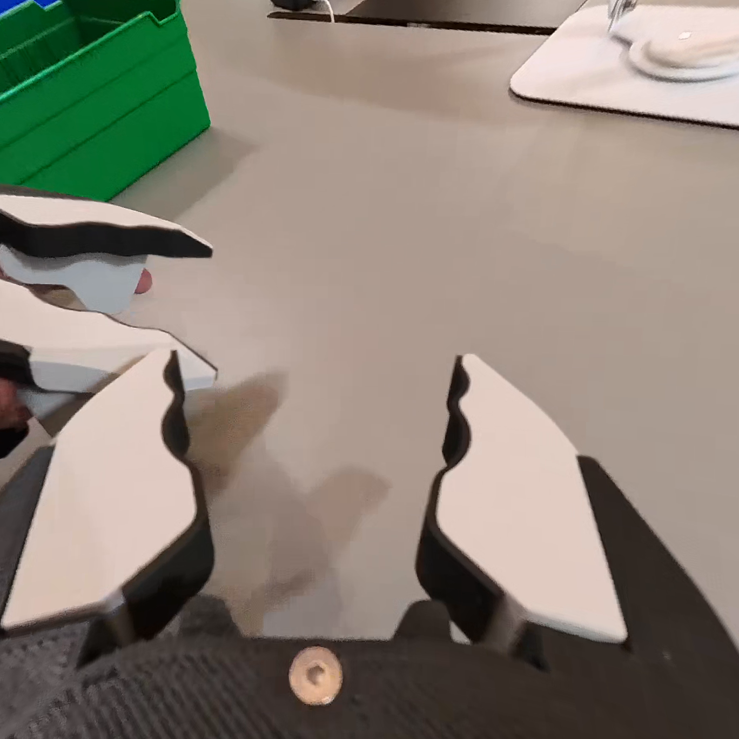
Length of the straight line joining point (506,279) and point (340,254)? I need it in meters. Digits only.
0.107
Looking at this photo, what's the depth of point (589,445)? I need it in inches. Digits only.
8.1
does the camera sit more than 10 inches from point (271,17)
yes
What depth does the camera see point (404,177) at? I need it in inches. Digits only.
13.2
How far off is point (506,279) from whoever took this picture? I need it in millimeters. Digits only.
268
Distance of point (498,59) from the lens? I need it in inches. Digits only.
16.5
